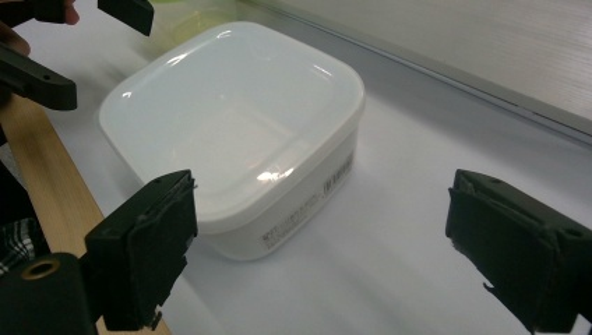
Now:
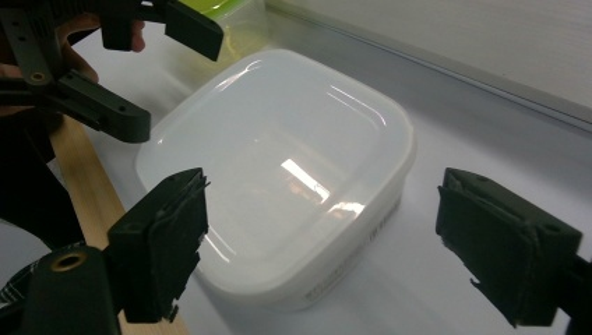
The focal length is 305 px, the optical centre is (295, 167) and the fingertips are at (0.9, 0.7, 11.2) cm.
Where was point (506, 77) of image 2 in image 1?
[447, 63]
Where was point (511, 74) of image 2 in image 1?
[452, 62]
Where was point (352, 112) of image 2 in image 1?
[308, 72]
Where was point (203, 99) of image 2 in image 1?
[163, 67]
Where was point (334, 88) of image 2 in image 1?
[293, 55]
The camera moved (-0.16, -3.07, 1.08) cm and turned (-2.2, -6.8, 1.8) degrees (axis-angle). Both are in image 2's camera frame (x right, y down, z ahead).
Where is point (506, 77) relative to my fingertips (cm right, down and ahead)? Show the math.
In image 1: (447, 63)
Lens distortion: small
Corrected for the turn = (447, 63) rotated by (2.2, 6.8, -1.8) degrees = (494, 36)
Disparity in y = 36 - 77 = -41 px
Pixels from centre = 36 - 167 = -131 px
Depth = (focal length × move down - pixels from centre × move ahead) / disparity = (305 × (-3.07) - (-131) × 1.08) / (-41) = (-936.35 - (-141.48)) / (-41) = -794.87 / (-41) = 19.4 cm
Right of the camera ≈ 13.6 cm
Down from the camera ≈ -5.8 cm
From the fingertips = (right, down, depth) - fingertips = (13.6, -5.8, 19.4) - (0.9, 0.7, 11.2) = (12.7, -6.5, 8.2) cm
Between the fingers? no
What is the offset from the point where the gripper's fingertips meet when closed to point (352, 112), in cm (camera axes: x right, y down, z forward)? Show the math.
In image 1: (308, 72)
Lens distortion: small
Corrected for the turn = (308, 72) rotated by (2.2, 6.8, -1.8) degrees = (342, 57)
Disparity in y = 57 - 112 = -55 px
Pixels from centre = 57 - 167 = -110 px
Depth = (focal length × move down - pixels from centre × move ahead) / disparity = (305 × (-3.07) - (-110) × 1.08) / (-55) = (-936.35 - (-118.8)) / (-55) = -817.55 / (-55) = 14.9 cm
Right of the camera = (x - centre x) × depth / focal length = (352 - 295) × 14.9 / 305 = 2.8 cm
Down from the camera = (y - centre y) × depth / focal length = (112 - 167) × 14.9 / 305 = -2.7 cm
From the fingertips = (right, down, depth) - fingertips = (2.8, -2.7, 14.9) - (0.9, 0.7, 11.2) = (1.9, -3.4, 3.7) cm
Between the fingers? no
